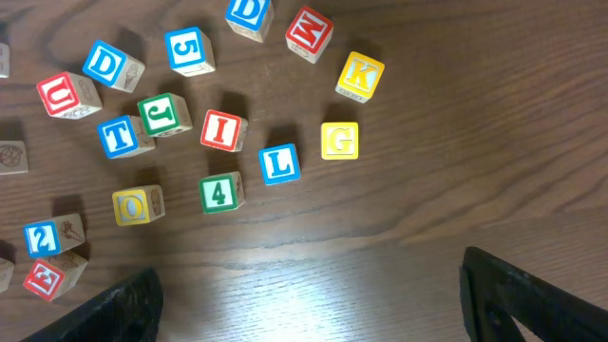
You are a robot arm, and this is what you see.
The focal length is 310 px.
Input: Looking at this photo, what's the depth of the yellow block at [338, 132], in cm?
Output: 25.6 cm.
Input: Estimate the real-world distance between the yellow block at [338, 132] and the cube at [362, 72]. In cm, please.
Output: 5.2 cm.
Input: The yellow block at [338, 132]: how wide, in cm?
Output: 3.0 cm.
